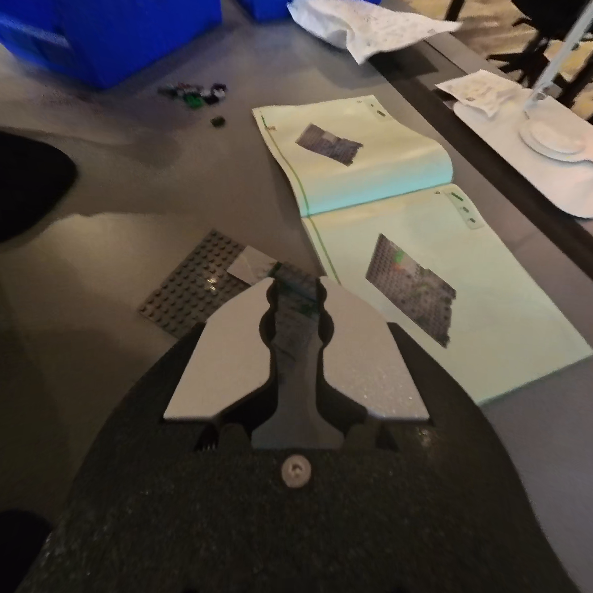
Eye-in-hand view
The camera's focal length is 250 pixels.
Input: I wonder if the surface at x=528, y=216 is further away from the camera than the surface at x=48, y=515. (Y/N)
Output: Y
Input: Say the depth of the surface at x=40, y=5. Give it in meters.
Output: 0.368 metres
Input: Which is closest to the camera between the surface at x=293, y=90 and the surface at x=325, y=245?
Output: the surface at x=325, y=245
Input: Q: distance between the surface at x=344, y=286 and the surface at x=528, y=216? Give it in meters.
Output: 0.222 metres
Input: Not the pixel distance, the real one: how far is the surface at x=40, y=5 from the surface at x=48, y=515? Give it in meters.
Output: 0.645 metres
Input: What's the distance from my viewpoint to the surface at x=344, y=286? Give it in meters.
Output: 0.213 metres
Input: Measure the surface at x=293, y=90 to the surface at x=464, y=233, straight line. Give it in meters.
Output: 0.305 metres
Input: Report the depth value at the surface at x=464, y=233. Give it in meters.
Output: 0.244 metres
